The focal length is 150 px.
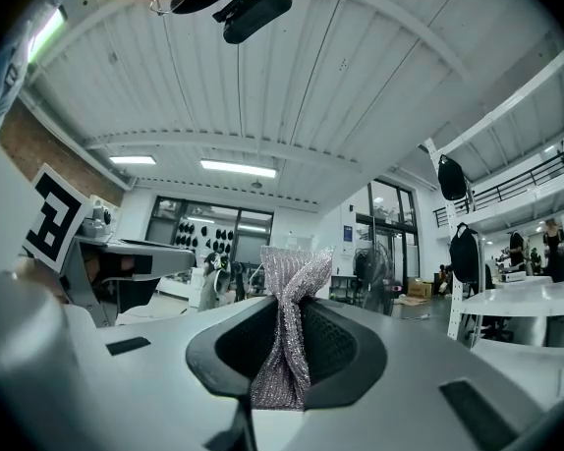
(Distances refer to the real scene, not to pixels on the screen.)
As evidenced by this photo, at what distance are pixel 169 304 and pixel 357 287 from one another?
4.150 metres

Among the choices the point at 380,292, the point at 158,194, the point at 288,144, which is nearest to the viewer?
the point at 380,292

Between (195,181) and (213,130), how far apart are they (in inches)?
72.02

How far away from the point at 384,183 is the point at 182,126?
20.212 ft

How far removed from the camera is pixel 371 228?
4.144 m

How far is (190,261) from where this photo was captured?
0.508ft

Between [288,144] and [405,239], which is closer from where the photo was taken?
[288,144]

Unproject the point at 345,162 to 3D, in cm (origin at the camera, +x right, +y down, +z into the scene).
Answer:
(99.4, -99.7, 210.0)

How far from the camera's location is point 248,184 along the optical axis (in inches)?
126.30

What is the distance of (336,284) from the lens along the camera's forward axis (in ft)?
10.396

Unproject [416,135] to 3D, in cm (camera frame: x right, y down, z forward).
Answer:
(158.0, -108.0, 119.1)

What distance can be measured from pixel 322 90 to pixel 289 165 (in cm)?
133.9

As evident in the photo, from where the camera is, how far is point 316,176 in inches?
102.76

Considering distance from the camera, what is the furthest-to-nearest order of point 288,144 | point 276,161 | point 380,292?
point 276,161, point 288,144, point 380,292

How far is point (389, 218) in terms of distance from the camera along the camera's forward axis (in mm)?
4372

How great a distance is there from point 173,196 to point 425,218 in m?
8.345

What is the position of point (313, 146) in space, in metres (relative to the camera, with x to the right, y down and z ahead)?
(0.460, -1.157, 1.979)

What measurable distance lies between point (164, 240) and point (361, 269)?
5.008 meters

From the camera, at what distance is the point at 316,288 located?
10.5 centimetres

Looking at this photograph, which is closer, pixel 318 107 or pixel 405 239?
pixel 318 107

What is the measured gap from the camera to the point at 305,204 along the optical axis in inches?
146.81

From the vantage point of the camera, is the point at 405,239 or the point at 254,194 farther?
the point at 405,239

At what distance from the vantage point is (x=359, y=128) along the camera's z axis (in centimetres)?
151.6
